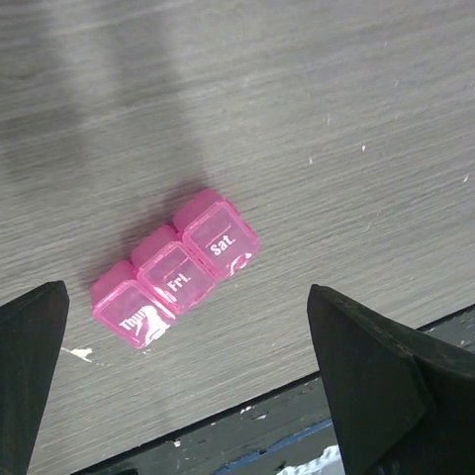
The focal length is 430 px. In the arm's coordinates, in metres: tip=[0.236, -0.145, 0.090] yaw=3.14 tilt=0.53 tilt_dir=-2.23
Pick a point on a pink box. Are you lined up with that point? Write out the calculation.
Pink box: at (171, 272)
Where the gripper would land: (135, 212)
Offset right in the image: about 0.012 m
Offset up in the image: about -0.025 m
Image right, in the arm's axes = (cos(yaw), sin(yaw)) = (cos(3.14), sin(3.14)) = (-1.000, 0.002)
Image up, in the arm's axes = (-sin(yaw), cos(yaw)) = (-0.002, -1.000)
Move = offset right * image right + offset up * image up = 0.012 * (-1.000, 0.002) + (-0.025) * (-0.002, -1.000) = (-0.012, 0.025) m
Goal = tip + move = (0.236, -0.145) + (-0.012, 0.025) = (0.224, -0.120) m
Distance to move = sqrt((-0.012)^2 + 0.025^2) = 0.028 m
Lined up (within 0.02 m)? 0.028 >= 0.02, so no
